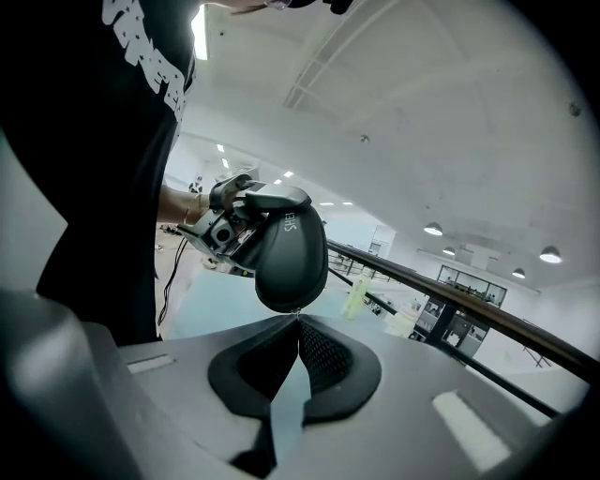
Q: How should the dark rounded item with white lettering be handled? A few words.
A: Grip gently around its sides.
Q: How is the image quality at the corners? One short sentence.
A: The corners are darkened by the wide-angle lens.
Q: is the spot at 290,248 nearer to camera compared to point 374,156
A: yes
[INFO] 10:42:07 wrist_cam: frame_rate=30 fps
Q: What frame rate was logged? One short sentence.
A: The logged frame rate was 30 fps.
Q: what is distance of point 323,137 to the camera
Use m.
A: It's about 2.8 m away.
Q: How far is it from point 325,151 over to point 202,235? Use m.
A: Around 3.7 m, point to point.
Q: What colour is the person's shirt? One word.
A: Black
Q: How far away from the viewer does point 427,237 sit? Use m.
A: Point 427,237 sits about 5.1 m away.
